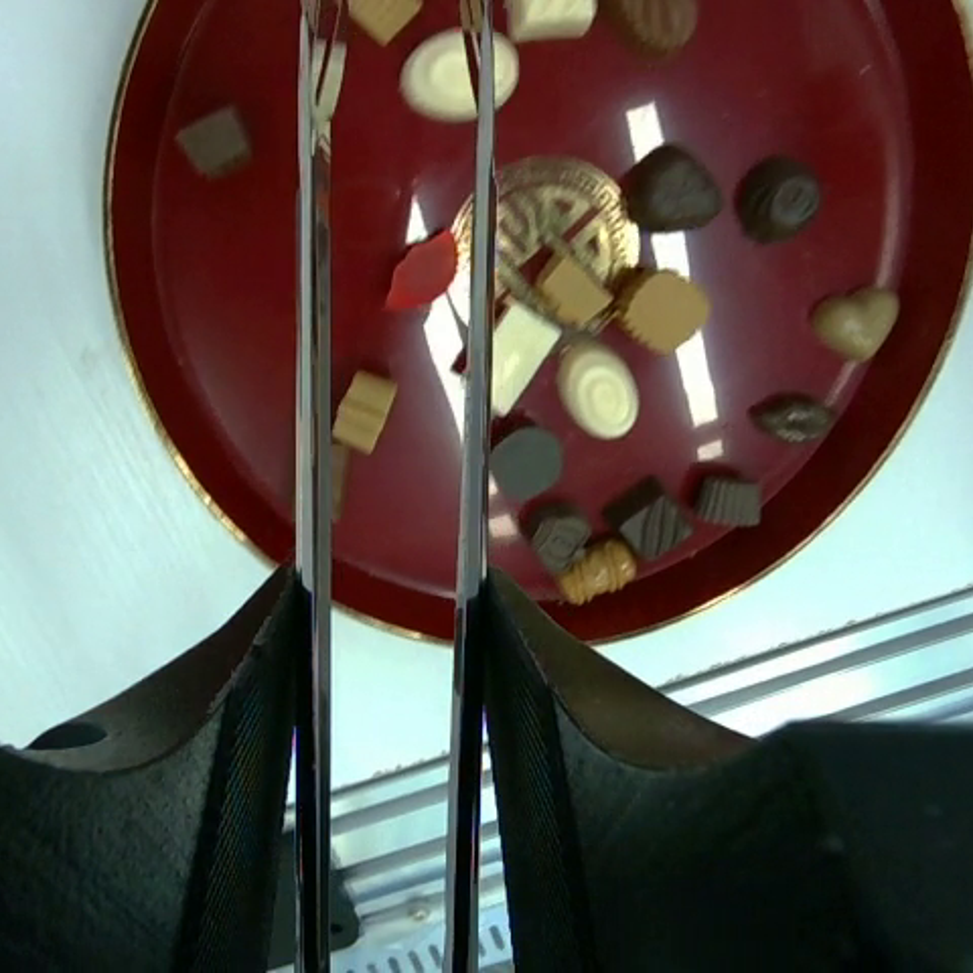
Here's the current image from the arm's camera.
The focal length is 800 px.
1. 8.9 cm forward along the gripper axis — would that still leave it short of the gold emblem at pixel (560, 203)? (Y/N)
Y
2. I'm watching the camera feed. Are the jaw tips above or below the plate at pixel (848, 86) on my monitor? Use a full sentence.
In the camera image, the jaw tips are below the plate at pixel (848, 86).
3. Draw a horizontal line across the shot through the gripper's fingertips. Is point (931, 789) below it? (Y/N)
Y.
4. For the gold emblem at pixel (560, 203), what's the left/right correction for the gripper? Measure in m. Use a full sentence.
The side-to-side move that centers the gripper on the gold emblem at pixel (560, 203) is 0.060 m right.
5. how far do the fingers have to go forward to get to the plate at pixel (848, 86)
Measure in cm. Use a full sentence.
In the gripper's forward direction, the gap from the tips to the plate at pixel (848, 86) measures 20.4 cm.
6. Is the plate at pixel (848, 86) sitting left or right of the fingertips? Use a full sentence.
For alignment with the plate at pixel (848, 86), the direction of travel is right.
